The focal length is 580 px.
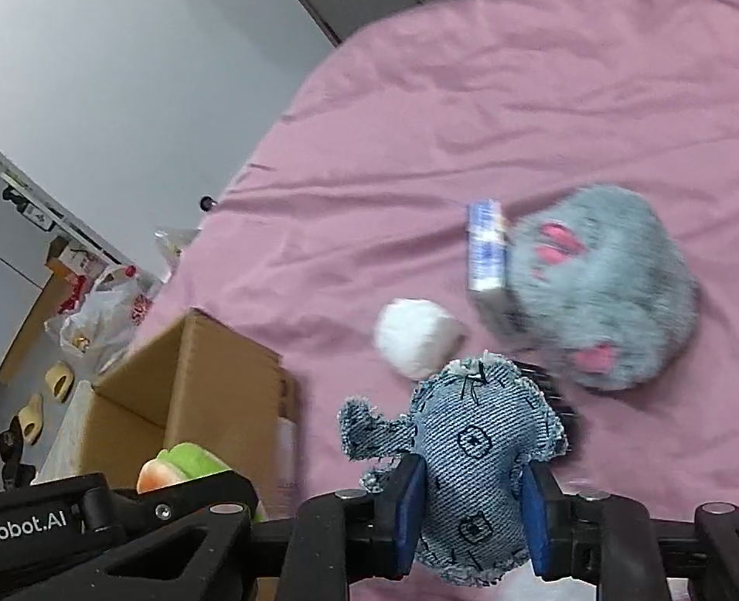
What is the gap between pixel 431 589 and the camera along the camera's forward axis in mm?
258

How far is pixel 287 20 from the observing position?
1.64 metres

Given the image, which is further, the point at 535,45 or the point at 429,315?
the point at 535,45

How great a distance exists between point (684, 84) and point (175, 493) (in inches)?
15.37

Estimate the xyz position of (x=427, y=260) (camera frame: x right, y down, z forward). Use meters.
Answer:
(0.039, -0.028, 0.396)

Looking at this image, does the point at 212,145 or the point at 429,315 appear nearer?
the point at 429,315

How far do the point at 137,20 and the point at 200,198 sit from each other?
0.55 m

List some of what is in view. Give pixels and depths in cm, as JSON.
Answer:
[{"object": "denim plush", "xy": [471, 462], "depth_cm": 13.7}]

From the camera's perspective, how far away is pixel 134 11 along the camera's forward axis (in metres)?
1.35

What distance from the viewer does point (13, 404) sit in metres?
2.17

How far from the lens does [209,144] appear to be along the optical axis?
5.241 ft

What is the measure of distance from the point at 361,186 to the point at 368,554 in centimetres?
43.6

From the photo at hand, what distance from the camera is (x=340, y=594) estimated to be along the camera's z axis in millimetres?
65

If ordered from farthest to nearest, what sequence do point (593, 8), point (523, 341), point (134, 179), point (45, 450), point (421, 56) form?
point (45, 450) > point (134, 179) > point (421, 56) > point (593, 8) > point (523, 341)

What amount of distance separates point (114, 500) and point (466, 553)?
8.9cm

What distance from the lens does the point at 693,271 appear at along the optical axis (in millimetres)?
263

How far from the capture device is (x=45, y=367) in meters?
2.08

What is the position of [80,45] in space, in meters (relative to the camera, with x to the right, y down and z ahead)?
(-0.787, -0.664, 1.280)
